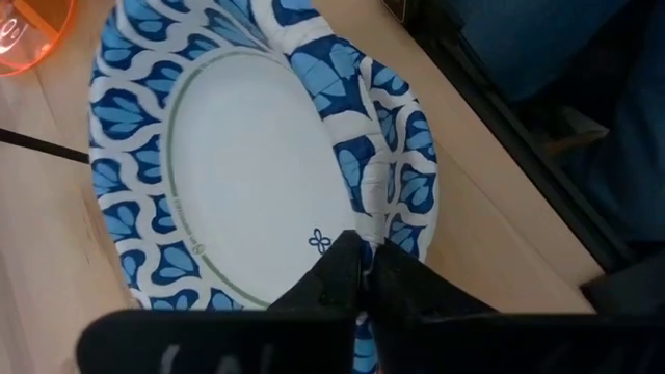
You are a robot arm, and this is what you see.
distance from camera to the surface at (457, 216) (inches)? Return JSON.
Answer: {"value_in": 10}
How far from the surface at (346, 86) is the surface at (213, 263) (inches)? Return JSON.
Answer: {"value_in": 5}
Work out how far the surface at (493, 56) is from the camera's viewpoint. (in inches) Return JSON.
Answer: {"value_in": 10}
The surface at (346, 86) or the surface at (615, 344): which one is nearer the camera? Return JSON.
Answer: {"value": "surface at (615, 344)"}
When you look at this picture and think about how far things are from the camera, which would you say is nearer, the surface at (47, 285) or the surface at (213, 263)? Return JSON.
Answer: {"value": "surface at (213, 263)"}
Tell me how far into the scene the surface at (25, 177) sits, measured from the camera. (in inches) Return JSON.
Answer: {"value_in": 14}
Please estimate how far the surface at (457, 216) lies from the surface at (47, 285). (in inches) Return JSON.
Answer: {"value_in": 15}
